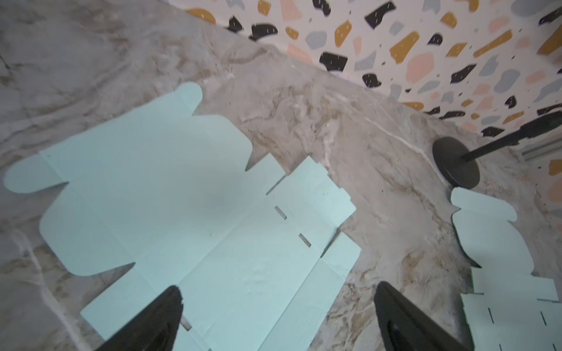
Input: Under 0.6 m from the camera, point (175, 75)? Reply YES or NO.
Output: YES.
Input: I want the one farther from the camera, point (490, 282) or point (164, 135). Tell me briefly.
Output: Point (490, 282) is deeper.
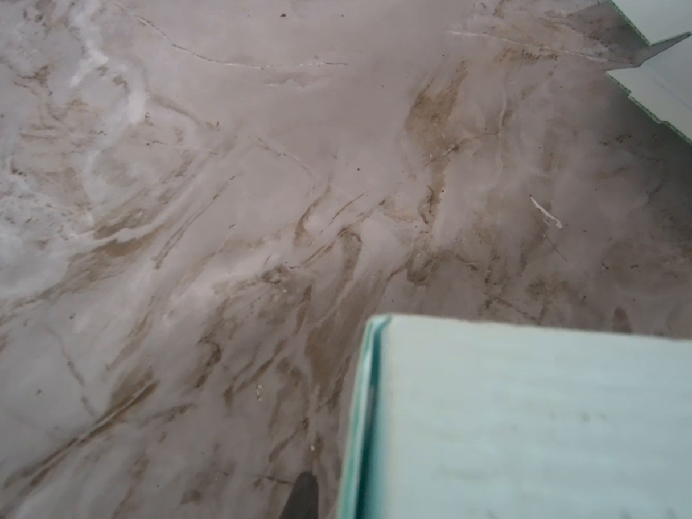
Input: Under 0.13 m from the camera, point (414, 214)? Reply YES or NO.
Output: NO.
Input: I want the one farther from the camera, point (216, 403) or point (538, 82). Tell me briefly.
Output: Point (538, 82) is deeper.
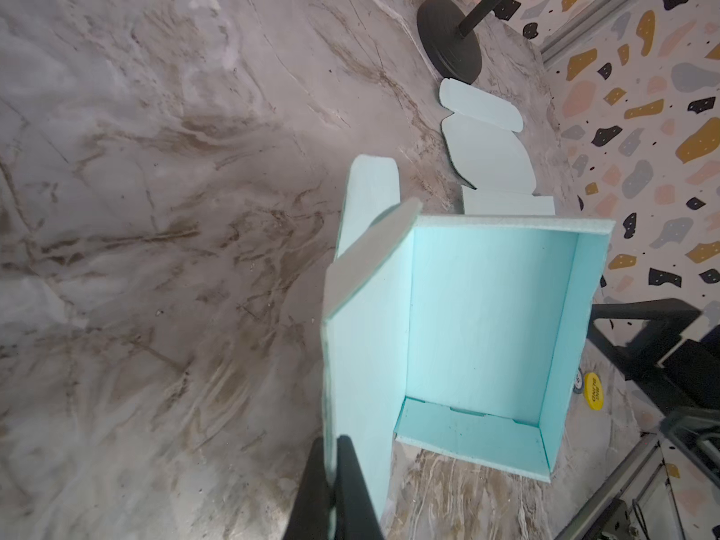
Input: Under 0.45 m from the camera, point (556, 48)? Reply YES or NO.
Output: NO.
Input: I want the one farther from the camera, point (200, 522) or point (498, 175). Tell me briefly.
Output: Point (498, 175) is deeper.
